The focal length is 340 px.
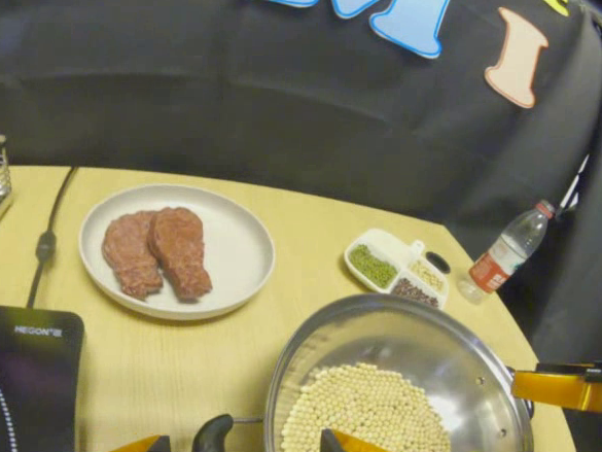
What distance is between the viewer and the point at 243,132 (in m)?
0.529

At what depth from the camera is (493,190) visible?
78.5 centimetres

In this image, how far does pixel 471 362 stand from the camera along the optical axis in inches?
11.50

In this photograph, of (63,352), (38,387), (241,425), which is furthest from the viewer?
(241,425)

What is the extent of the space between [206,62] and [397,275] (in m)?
0.457

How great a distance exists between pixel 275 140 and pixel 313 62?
0.172 metres

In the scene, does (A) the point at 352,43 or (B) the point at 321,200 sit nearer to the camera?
(A) the point at 352,43

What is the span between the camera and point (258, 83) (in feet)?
1.591

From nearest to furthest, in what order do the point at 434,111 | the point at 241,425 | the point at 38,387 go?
the point at 38,387, the point at 241,425, the point at 434,111

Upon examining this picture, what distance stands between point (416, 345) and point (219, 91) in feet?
1.575

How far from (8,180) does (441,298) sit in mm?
634

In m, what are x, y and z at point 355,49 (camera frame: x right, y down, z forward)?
(0.104, -0.346, 0.485)

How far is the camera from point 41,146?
0.402m

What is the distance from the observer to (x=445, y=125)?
633mm

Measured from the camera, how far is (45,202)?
0.347 meters

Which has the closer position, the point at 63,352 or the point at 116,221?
the point at 63,352

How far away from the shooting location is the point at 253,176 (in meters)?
0.582

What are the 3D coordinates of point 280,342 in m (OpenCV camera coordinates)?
(-0.018, 0.128, 0.302)

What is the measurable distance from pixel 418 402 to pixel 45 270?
0.421m

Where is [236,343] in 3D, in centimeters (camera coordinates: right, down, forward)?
(-5.9, 12.2, 28.1)

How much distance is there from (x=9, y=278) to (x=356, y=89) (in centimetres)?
59.4

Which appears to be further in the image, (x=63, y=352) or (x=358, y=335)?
(x=358, y=335)

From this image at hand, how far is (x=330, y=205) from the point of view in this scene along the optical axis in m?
0.616
